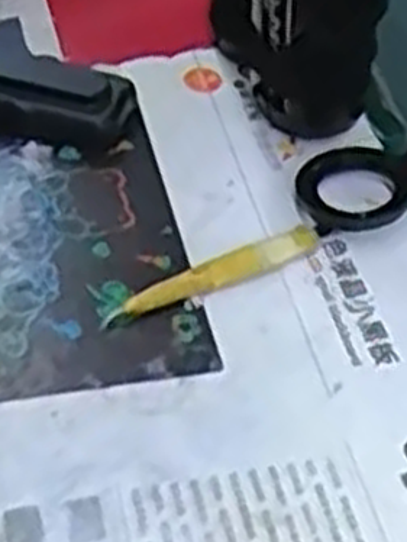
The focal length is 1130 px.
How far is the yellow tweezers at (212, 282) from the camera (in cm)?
55.1
